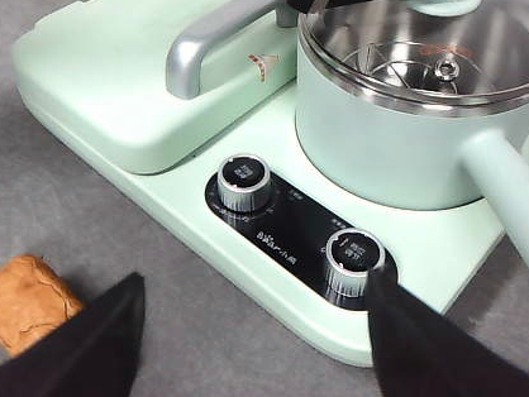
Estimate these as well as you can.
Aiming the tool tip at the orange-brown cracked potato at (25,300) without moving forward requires 13.0 centimeters to the left and 12.3 centimeters down.
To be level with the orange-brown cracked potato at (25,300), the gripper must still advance 16.9 centimeters.
